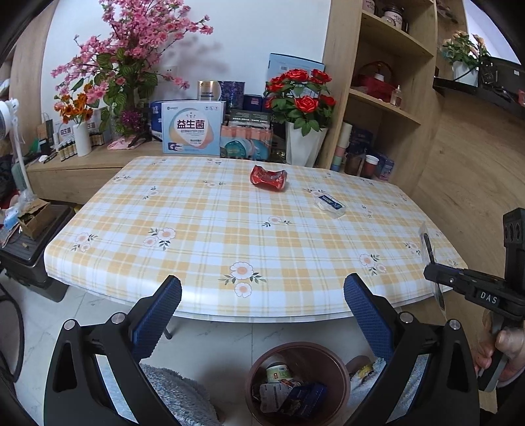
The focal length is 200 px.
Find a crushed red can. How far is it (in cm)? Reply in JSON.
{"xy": [276, 179], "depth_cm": 54.2}
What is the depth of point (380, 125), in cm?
94.1
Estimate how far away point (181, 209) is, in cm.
44.6
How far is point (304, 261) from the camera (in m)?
0.37
